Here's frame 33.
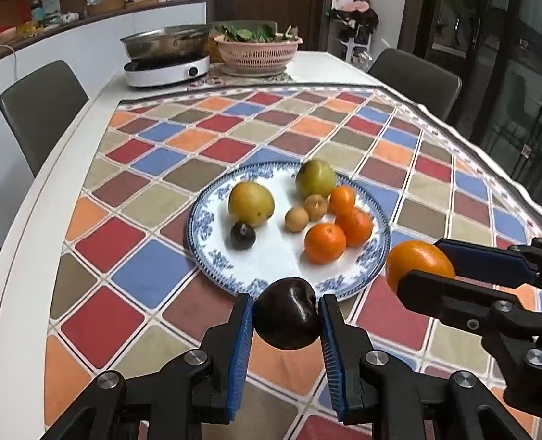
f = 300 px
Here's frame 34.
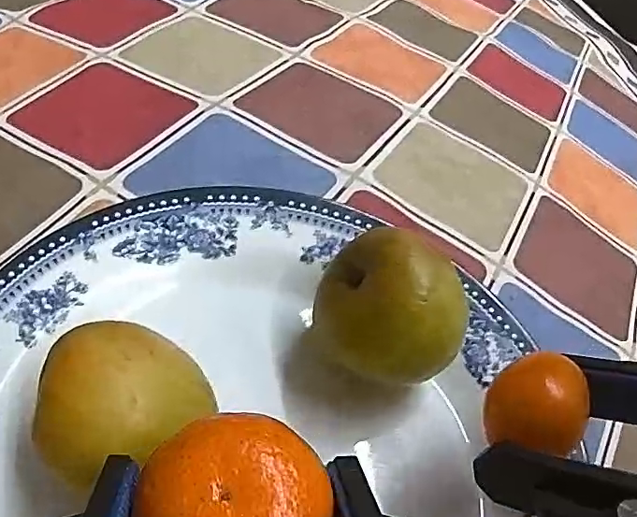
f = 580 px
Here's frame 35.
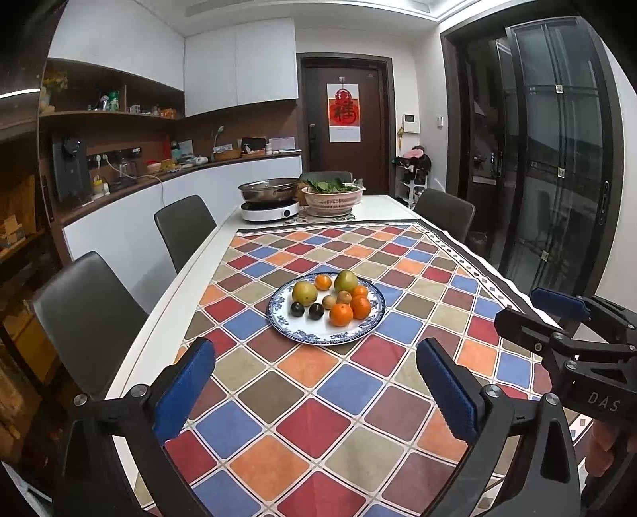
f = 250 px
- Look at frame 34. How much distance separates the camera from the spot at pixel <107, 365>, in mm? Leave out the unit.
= 122
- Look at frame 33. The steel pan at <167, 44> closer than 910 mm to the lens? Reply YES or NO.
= YES.
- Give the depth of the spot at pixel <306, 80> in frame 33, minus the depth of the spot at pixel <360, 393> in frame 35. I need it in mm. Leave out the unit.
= 459
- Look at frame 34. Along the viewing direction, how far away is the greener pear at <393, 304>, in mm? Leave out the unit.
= 160
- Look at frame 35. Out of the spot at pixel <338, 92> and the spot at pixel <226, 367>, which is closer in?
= spot at pixel <226, 367>
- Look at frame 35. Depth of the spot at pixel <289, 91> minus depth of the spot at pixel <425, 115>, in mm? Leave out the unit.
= -265
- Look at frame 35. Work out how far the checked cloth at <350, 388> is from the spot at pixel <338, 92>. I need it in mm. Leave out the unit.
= 2643
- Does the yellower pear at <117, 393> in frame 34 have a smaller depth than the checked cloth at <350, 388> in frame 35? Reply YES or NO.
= YES.
